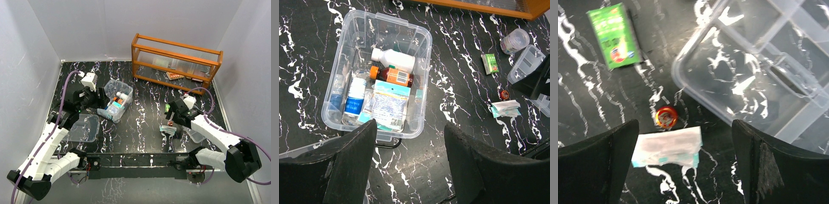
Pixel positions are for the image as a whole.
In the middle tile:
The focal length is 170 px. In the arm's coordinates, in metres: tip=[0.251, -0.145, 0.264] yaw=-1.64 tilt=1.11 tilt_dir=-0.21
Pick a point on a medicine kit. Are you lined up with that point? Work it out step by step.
Medicine kit: at (424, 39)
Where the gripper would land, going straight down: (389, 131)
Error right in the image ≈ 0.064 m
Error up in the image ≈ 0.184 m
Image right, in the arm's axes = (cos(yaw), sin(yaw)) = (cos(-1.64), sin(-1.64)) = (-0.069, -0.998)
Image up, in the arm's axes = (-sin(yaw), cos(yaw)) = (0.998, -0.069)
Move = error right · image right + error up · image up = 0.064 · (-0.069, -0.998) + 0.184 · (0.998, -0.069) = (0.179, -0.077) m
Target = tip + move = (0.251, -0.145) + (0.179, -0.077) = (0.430, -0.222) m
Length of the move = √(0.179² + (-0.077)²) = 0.195 m
Lined up (within 0.02 m)? 0.195 ≥ 0.02, so no
